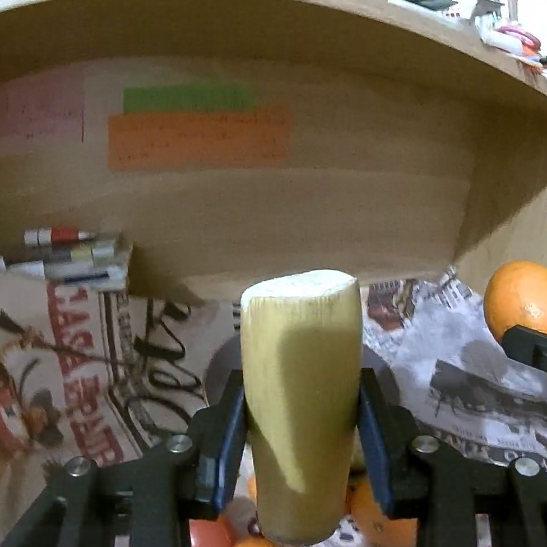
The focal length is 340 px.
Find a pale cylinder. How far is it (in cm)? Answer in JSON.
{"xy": [301, 322], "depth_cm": 9.0}
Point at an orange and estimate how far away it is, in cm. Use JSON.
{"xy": [525, 295], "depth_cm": 15.5}
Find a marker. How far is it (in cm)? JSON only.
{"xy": [40, 236], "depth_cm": 29.2}
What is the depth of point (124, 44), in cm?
20.8
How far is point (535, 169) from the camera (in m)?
0.38
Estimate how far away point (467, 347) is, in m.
0.45
